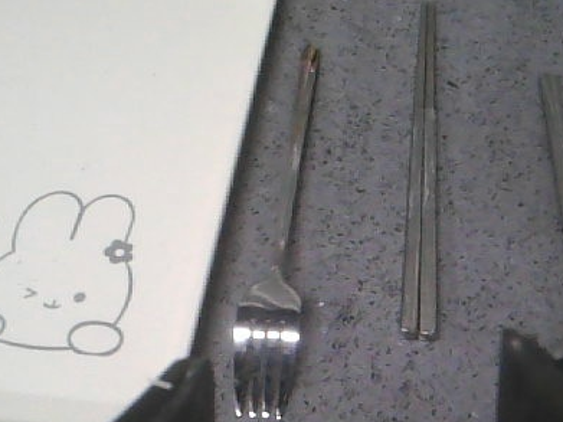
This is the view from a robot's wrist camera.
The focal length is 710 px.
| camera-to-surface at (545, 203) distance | 29.7cm |
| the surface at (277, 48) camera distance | 35.8cm |
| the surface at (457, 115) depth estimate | 32.6cm |
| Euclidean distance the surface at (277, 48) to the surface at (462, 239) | 13.9cm |
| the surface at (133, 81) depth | 35.0cm |
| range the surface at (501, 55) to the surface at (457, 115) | 4.7cm |
